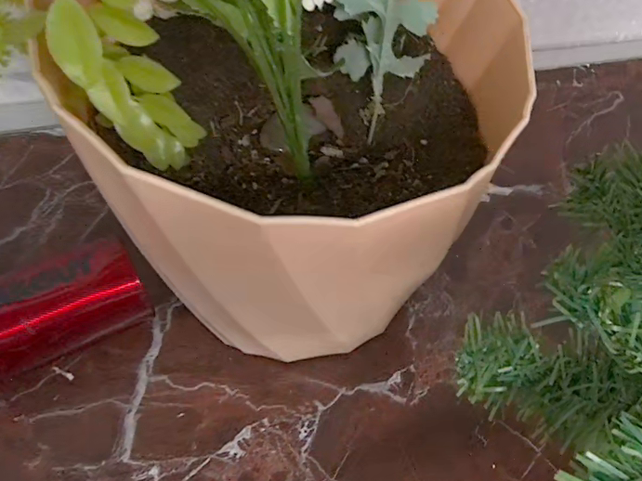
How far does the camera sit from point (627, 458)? 20.2 cm
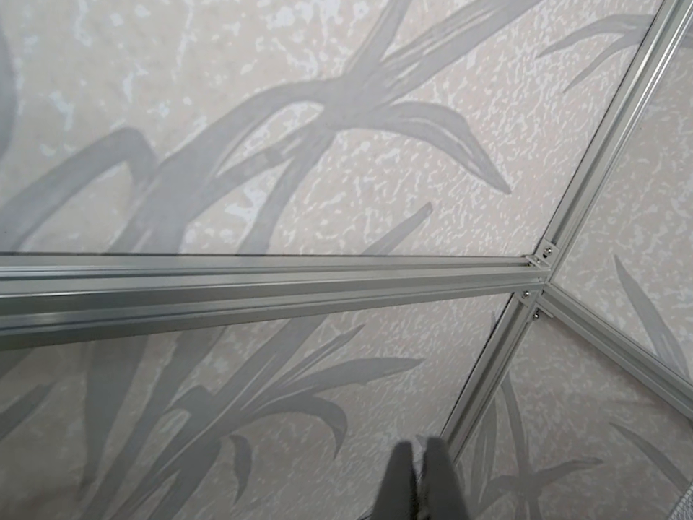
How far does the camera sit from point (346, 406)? 56.4 cm
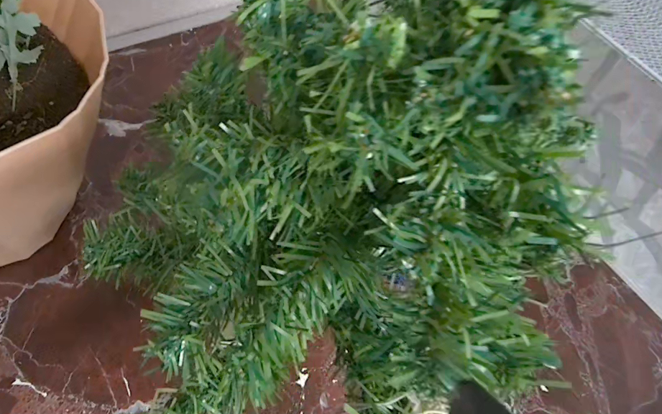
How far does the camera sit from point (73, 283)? 39.2 cm
